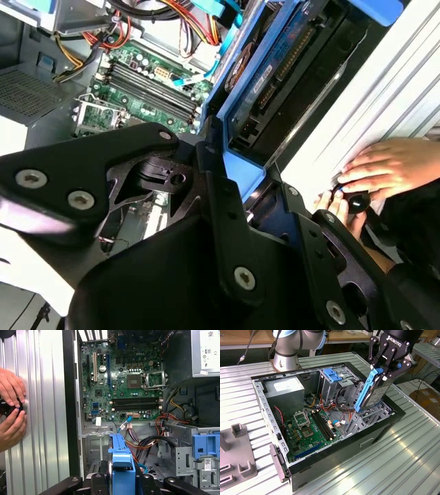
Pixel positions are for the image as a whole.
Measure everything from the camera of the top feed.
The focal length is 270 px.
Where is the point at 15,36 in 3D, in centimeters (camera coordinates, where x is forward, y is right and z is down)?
(36.4, -27.5, -17.2)

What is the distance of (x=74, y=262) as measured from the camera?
64 millimetres

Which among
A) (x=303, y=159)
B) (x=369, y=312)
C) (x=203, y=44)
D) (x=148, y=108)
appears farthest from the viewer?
(x=303, y=159)

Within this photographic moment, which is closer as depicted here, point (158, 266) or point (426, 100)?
point (158, 266)

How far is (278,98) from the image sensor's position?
0.423 ft

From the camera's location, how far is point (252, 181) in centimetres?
13.6

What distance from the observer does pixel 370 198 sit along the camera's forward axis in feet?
1.556

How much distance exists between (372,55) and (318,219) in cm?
37.9

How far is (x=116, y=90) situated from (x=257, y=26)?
29.2 centimetres

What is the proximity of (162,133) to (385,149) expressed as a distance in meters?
0.449

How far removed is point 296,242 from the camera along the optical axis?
9.1 cm

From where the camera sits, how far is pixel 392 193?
44.7 cm

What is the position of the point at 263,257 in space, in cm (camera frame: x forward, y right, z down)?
(8.3, 1.4, 2.9)

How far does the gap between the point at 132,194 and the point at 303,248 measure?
6.4cm

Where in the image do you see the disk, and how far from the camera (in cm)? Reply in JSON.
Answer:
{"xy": [275, 76], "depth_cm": 12.4}

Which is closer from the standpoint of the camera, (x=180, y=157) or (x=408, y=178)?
(x=180, y=157)

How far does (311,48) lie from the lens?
117 millimetres

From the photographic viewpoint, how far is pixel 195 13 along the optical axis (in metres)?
0.348
